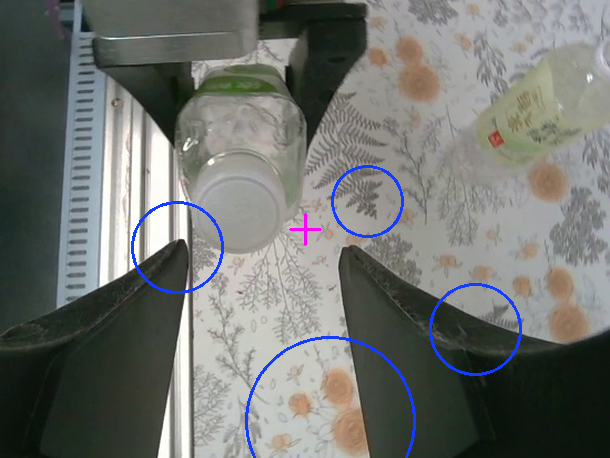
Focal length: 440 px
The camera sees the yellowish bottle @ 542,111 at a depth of 31.0 cm.
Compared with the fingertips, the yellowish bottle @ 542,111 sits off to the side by 19.8 cm to the right.
